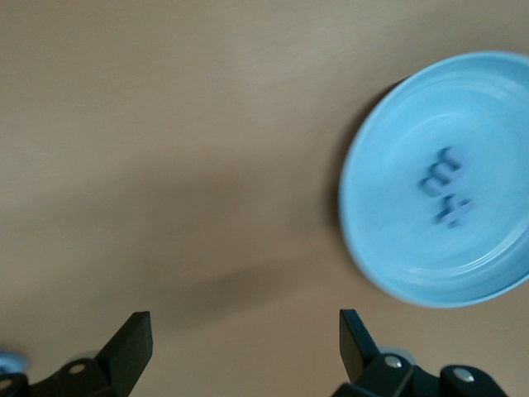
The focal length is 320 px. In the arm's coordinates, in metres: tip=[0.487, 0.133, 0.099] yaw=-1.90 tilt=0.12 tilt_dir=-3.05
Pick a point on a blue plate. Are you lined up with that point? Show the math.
Blue plate: pixel (434, 194)
Going straight down, the gripper lands at: (245, 243)
Error right in the picture ≈ 0.156 m
Error up in the picture ≈ 0.039 m
Picture right, in the arm's axes = (cos(yaw), sin(yaw)) = (cos(-1.90), sin(-1.90)) = (-0.323, -0.946)
Picture up, in the arm's axes = (-sin(yaw), cos(yaw)) = (0.946, -0.323)
Move = error right × picture right + error up × picture up = 0.156 × (-0.323, -0.946) + 0.039 × (0.946, -0.323) = (-0.013, -0.160) m
New position = tip + move = (0.487, 0.133) + (-0.013, -0.160) = (0.474, -0.027) m
Distance to move = √((-0.013)² + (-0.160)²) = 0.161 m
Lined up (within 0.02 m)? 0.161 ≥ 0.02, so no
